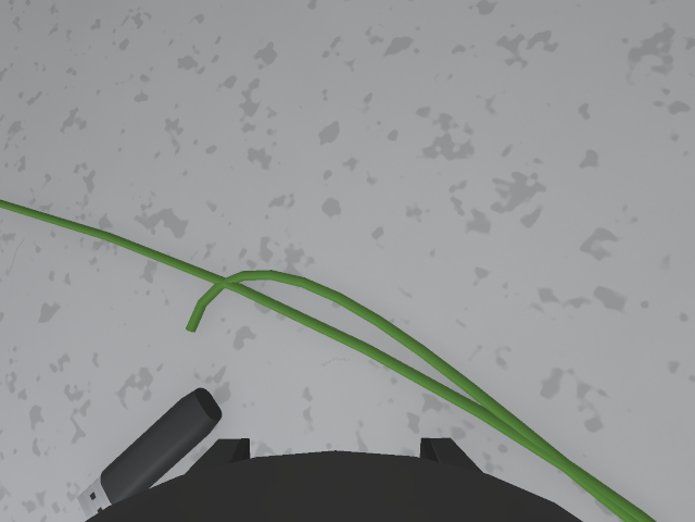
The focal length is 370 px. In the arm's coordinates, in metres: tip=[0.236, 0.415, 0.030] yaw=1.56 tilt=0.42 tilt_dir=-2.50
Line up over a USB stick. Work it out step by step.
USB stick: at (153, 451)
Going straight down, the gripper lands at: (345, 435)
Error right in the picture ≈ -0.059 m
Error up in the picture ≈ -0.007 m
Picture right, in the arm's axes = (cos(yaw), sin(yaw)) = (cos(1.56), sin(1.56)) = (0.011, 1.000)
Picture up, in the arm's axes = (-sin(yaw), cos(yaw)) = (-1.000, 0.011)
Move = error right * picture right + error up * picture up = -0.059 * (0.011, 1.000) + (-0.007) * (-1.000, 0.011) = (0.006, -0.059) m
New position = tip + move = (0.236, 0.415) + (0.006, -0.059) = (0.242, 0.356) m
Length of the move = sqrt(0.006^2 + (-0.059)^2) = 0.059 m
Already lined up (within 0.02 m)? 0.059 >= 0.02, so no
